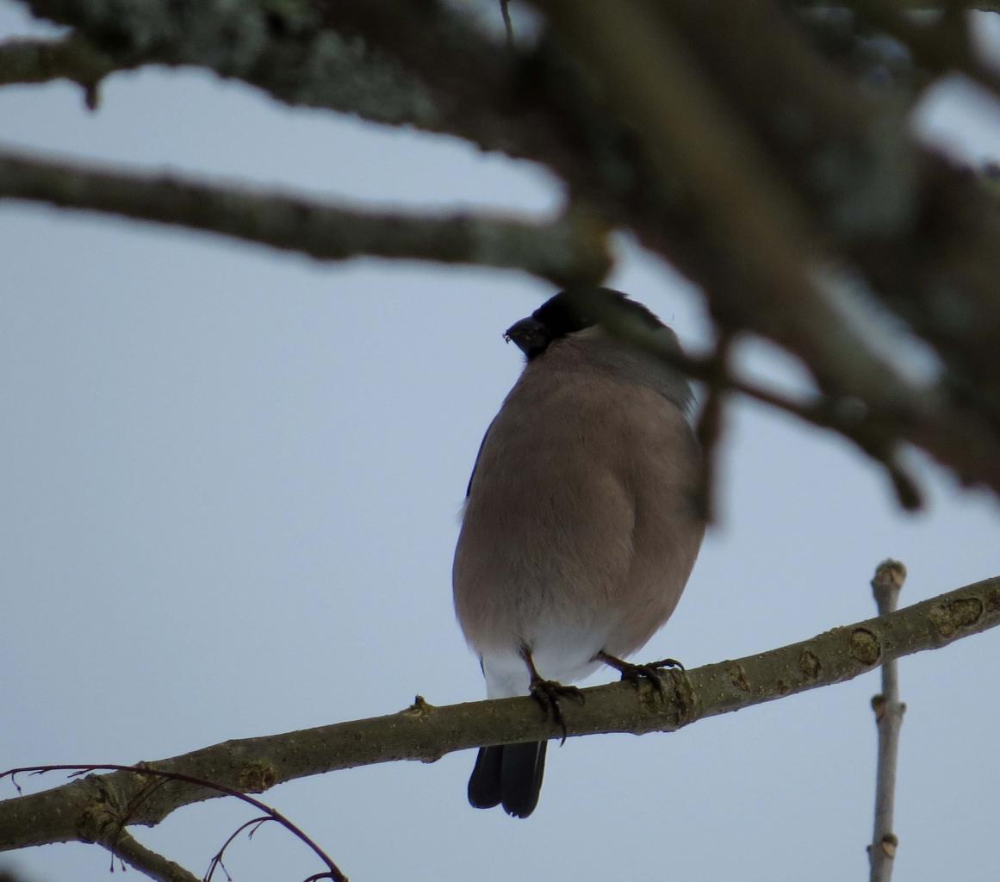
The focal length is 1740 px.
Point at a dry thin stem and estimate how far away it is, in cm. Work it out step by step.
Pixel: (886, 731)
Edge pixels: (883, 881), (892, 560)
Apparent span = √((892 - 883)² + (881 - 560)²) = 321 px
Actual span ≈ 8.2 cm
Distance from the camera = focal length × actual span / apparent span = 1740 × 8.2 / 321 = 44.4 cm
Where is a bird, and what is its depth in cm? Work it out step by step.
Pixel: (576, 514)
Edge pixels: (512, 814), (624, 294)
Apparent span = √((624 - 512)² + (814 - 294)²) = 532 px
Actual span ≈ 15.9 cm
Distance from the camera = focal length × actual span / apparent span = 1740 × 15.9 / 532 = 52.0 cm
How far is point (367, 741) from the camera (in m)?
0.41
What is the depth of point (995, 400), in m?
0.26
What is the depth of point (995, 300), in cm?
25.2
